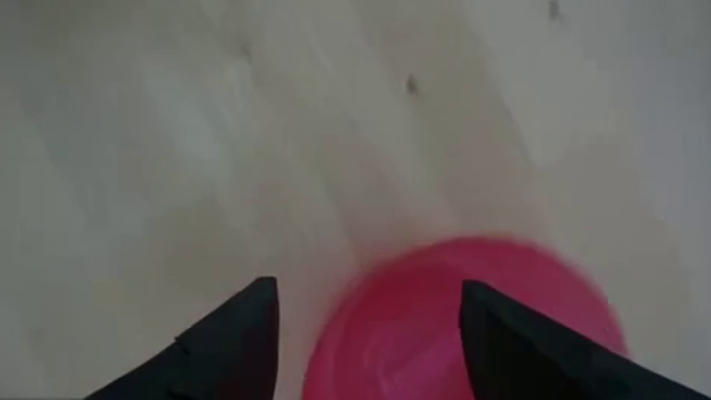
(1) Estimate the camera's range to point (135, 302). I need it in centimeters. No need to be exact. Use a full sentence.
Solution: The z-distance from the camera to point (135, 302) is 19 centimeters.
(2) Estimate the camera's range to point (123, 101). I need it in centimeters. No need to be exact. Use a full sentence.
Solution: The z-distance from the camera to point (123, 101) is 19 centimeters.
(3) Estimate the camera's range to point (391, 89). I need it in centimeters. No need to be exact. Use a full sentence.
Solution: The z-distance from the camera to point (391, 89) is 21 centimeters.
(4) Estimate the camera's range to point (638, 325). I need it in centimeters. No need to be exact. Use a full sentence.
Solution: The z-distance from the camera to point (638, 325) is 24 centimeters.
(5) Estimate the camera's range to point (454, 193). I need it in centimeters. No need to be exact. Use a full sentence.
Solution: The z-distance from the camera to point (454, 193) is 22 centimeters.
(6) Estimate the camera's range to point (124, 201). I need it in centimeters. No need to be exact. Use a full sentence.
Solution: The z-distance from the camera to point (124, 201) is 19 centimeters.
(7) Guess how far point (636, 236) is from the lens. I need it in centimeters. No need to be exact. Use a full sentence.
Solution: Point (636, 236) is at a depth of 24 centimeters.
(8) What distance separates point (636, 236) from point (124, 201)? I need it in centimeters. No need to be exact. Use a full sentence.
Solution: Measured in 3D, the distance from point (636, 236) to point (124, 201) is 22 centimeters.
